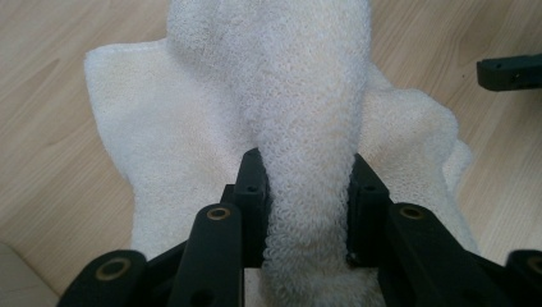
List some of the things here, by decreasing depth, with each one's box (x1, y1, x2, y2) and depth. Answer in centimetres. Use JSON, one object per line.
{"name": "black plastic part", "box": [231, 148, 271, 267], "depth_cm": 9.5}
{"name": "black plastic part", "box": [346, 154, 392, 267], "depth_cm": 9.4}
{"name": "black plastic part", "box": [58, 251, 147, 307], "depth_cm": 6.5}
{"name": "black plastic part", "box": [167, 203, 244, 307], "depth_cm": 6.5}
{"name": "black plastic part", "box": [386, 203, 511, 307], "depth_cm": 6.4}

